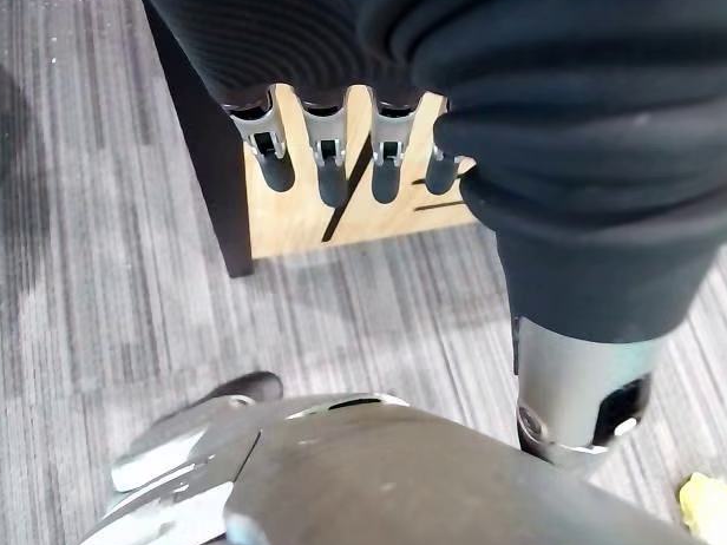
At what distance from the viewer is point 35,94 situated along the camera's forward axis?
2.273 ft

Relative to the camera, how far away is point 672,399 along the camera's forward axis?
76.4cm

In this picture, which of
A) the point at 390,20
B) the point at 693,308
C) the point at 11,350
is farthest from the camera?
the point at 693,308

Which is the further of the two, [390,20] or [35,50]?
[35,50]

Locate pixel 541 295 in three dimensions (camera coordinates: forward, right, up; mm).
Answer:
(71, 35, -5)

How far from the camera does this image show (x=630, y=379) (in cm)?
7.5

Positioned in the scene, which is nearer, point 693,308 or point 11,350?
point 11,350

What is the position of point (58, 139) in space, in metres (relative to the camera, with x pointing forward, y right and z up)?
(0.674, -0.560, 0.243)

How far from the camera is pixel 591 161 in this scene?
5.1cm

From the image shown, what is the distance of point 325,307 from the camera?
67.0cm

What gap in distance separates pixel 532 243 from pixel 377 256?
25.98 inches

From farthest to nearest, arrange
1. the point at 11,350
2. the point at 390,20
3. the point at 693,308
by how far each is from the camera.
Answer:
the point at 693,308 > the point at 11,350 > the point at 390,20

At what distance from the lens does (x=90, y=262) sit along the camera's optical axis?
24.51 inches

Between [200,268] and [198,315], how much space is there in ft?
0.282

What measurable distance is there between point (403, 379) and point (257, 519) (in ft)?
1.822

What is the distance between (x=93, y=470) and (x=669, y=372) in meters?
1.127

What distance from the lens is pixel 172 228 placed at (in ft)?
2.170

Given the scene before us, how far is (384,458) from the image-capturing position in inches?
5.01

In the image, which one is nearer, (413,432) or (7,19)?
(413,432)

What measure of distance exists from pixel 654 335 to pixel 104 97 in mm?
923

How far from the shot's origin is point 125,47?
29.82 inches

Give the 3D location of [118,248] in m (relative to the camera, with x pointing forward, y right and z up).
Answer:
(0.636, -0.428, 0.041)

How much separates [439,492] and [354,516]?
2.6cm
